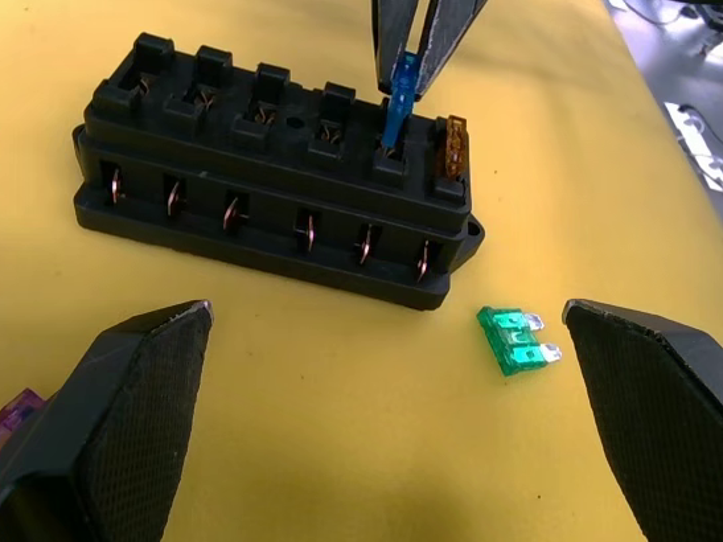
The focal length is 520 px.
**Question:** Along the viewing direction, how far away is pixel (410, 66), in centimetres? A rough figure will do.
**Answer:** I'd estimate 11cm.

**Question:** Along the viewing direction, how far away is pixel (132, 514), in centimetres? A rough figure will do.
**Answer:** I'd estimate 7cm.

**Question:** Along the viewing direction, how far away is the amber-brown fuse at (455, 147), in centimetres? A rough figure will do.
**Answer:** I'd estimate 13cm.

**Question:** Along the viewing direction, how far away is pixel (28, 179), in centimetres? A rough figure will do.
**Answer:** I'd estimate 13cm.

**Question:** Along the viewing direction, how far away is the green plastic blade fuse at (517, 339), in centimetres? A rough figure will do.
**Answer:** I'd estimate 13cm.

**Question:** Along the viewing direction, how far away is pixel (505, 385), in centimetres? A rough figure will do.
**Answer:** I'd estimate 12cm.

